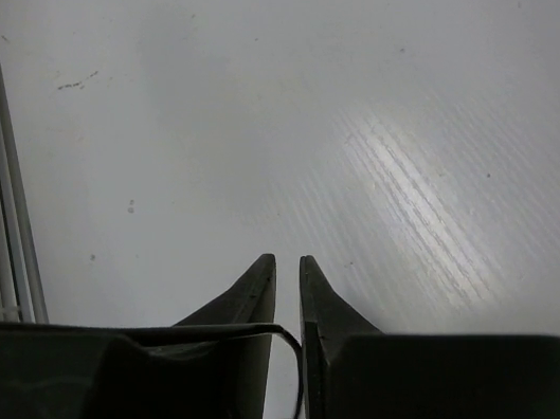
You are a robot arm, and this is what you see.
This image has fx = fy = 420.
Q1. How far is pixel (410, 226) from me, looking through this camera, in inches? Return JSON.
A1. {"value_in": 7.1}

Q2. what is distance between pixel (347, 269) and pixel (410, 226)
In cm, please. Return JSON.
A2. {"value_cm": 3.4}

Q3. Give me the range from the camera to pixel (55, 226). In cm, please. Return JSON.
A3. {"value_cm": 28.3}

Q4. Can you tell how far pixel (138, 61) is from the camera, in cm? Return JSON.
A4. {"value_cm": 28.9}

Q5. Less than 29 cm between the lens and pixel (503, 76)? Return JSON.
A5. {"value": true}

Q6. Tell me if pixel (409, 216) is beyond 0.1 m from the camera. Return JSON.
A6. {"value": true}

